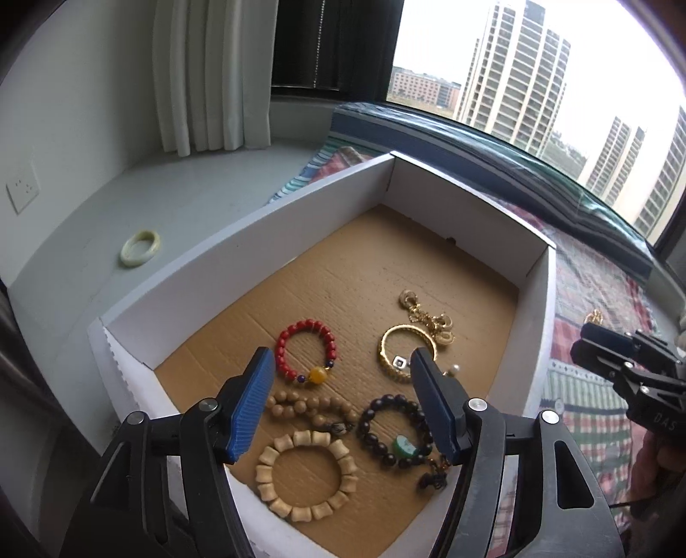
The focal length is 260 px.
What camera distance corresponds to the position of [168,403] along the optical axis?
0.637 feet

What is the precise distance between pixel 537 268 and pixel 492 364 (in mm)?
164

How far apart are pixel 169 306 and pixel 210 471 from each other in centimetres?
20.6

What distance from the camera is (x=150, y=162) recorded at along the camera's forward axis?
0.556 meters

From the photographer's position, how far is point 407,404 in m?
0.237

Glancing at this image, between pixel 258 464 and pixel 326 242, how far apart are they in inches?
11.63

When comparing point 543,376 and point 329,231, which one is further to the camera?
point 329,231

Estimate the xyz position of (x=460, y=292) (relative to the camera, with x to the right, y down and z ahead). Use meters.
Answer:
(0.171, 0.012, 0.350)

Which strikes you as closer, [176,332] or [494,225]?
[176,332]

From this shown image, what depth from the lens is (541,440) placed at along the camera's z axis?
0.169 feet

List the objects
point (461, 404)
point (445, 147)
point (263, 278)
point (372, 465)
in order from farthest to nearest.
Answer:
point (445, 147), point (263, 278), point (372, 465), point (461, 404)

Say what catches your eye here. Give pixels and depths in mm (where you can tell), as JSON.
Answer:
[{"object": "wall socket", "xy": [22, 192]}, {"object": "window", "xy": [536, 65]}, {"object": "pale jade bangle", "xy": [140, 248]}, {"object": "dark bead bracelet", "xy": [395, 434]}, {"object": "white box", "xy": [257, 232], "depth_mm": 261}, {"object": "curtain", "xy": [206, 73]}]

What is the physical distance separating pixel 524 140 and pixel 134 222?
3.348 ft

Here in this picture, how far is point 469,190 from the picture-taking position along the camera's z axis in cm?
35.4

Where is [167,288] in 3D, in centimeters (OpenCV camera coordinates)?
(-15.2, 0.3, 19.7)

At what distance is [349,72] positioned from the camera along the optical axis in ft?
1.918

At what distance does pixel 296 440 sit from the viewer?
0.654ft

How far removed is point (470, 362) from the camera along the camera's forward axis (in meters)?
0.278
